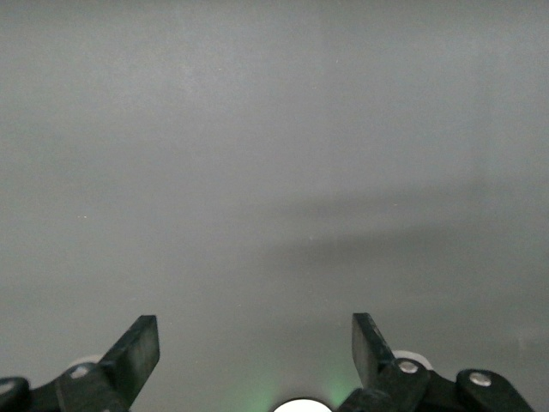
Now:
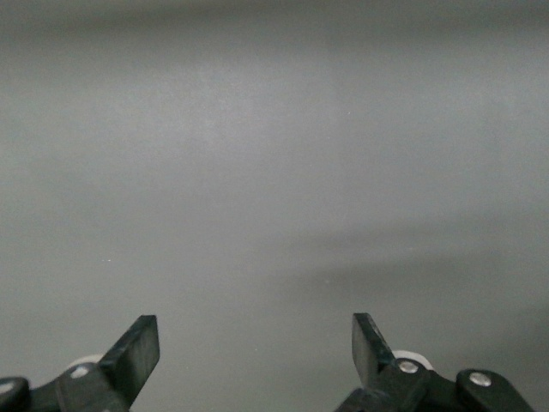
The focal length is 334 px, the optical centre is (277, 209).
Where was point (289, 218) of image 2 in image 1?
[273, 173]
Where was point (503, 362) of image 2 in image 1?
[477, 314]
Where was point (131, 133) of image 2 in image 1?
[102, 79]
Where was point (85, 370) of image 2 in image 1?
on the gripper
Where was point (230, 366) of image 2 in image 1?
[213, 322]
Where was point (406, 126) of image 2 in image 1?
[395, 77]
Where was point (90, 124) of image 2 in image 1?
[55, 67]
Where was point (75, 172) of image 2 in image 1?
[41, 121]
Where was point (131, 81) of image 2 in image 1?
[99, 19]
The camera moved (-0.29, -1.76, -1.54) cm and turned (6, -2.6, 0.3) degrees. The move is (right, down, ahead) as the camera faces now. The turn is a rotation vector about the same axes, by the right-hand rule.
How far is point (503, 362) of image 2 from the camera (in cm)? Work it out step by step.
Same point in image 1: (477, 314)
Lens distortion: small
Corrected for the turn = (477, 314) rotated by (-6, 2.6, -0.3) degrees = (508, 357)
Disparity in x = 508 - 503 = 5 px, too small to triangulate
Estimated depth ≈ 60.6 cm
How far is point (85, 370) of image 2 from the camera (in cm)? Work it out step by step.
Same point in image 1: it moves with the camera, so can't triangulate
Estimated depth ≈ 10.5 cm
